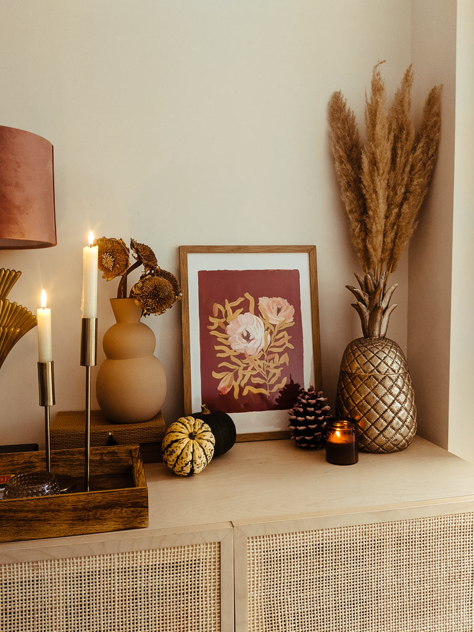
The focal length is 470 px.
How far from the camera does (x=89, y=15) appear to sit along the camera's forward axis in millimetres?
1160

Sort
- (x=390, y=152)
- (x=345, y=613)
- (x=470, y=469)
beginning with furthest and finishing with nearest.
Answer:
(x=390, y=152) → (x=470, y=469) → (x=345, y=613)

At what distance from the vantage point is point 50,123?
1.16 meters

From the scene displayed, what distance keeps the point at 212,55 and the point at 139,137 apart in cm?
29

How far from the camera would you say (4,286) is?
1076 mm

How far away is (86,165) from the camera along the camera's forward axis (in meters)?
1.18

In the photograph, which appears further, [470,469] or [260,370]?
[260,370]

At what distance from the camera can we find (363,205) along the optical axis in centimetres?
127

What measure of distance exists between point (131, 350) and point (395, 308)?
75 cm

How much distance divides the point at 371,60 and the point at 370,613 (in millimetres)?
1345

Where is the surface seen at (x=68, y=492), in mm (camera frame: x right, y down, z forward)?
(-310, 323, 868)

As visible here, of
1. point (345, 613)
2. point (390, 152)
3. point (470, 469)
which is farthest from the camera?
point (390, 152)

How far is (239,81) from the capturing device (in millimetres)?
1246

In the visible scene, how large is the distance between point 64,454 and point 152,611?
34 centimetres

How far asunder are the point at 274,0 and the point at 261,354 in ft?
3.08

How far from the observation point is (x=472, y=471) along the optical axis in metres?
1.02

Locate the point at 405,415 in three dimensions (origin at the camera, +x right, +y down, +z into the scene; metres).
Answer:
(0.41, 0.24, 1.14)

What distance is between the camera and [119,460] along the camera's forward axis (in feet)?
3.17

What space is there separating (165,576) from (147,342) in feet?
1.68

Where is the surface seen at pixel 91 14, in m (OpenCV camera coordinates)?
(-0.36, -0.74, 1.16)

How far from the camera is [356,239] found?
1270mm

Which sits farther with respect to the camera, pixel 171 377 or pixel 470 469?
pixel 171 377

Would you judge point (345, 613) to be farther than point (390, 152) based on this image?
No
